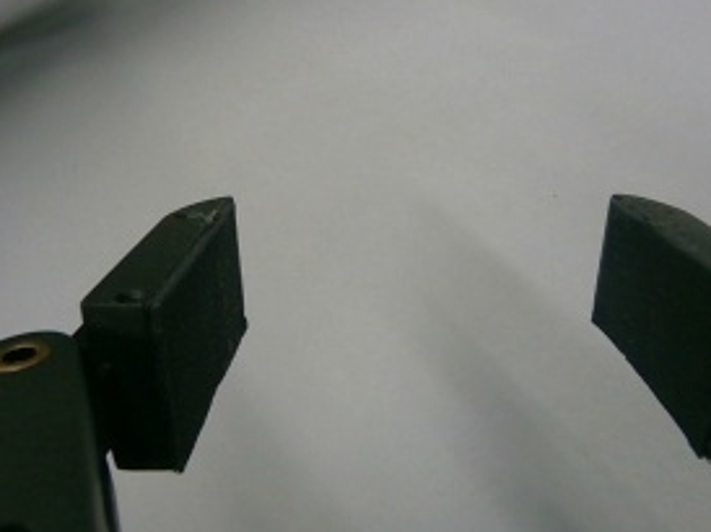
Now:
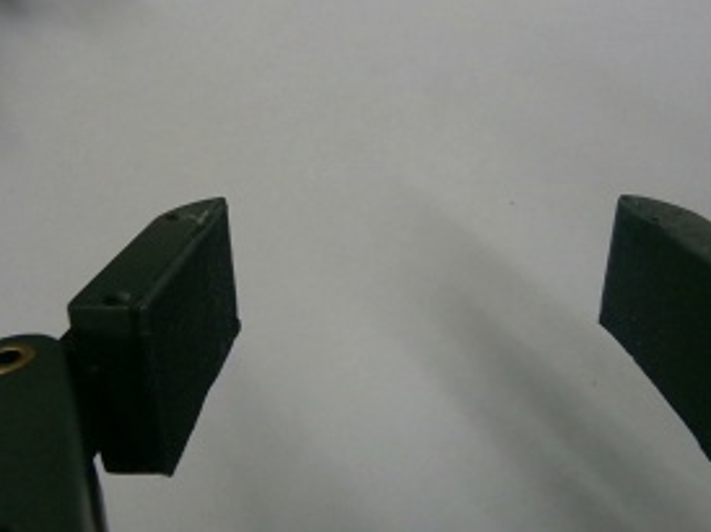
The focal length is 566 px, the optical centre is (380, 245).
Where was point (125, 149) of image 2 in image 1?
[188, 137]
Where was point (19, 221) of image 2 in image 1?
[86, 201]
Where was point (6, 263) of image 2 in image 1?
[74, 238]
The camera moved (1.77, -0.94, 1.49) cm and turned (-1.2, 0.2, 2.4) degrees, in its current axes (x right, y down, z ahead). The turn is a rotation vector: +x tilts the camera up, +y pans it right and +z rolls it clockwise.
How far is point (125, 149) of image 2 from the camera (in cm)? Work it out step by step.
Same point in image 1: (188, 137)
Lens distortion: small
Without the rotation = (188, 137) rotated by (1.2, -0.2, -2.4) degrees = (180, 133)
Disparity in x = 180 - 125 = 55 px
Pixels from centre = 180 - 380 = -200 px
Depth = (focal length * move right - pixels from centre * move ahead) / disparity = (566 * 1.77 - (-200) * 1.49) / 55 = (1001.82 - (-298)) / 55 = 1299.82 / 55 = 23.6 cm
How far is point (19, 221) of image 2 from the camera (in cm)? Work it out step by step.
Same point in image 1: (86, 201)
Lens distortion: small
Without the rotation = (86, 201) rotated by (1.2, -0.2, -2.4) degrees = (81, 201)
Disparity in x = 81 - 19 = 62 px
Pixels from centre = 81 - 380 = -299 px
Depth = (focal length * move right - pixels from centre * move ahead) / disparity = (566 * 1.77 - (-299) * 1.49) / 62 = (1001.82 - (-445.51)) / 62 = 1447.33 / 62 = 23.3 cm
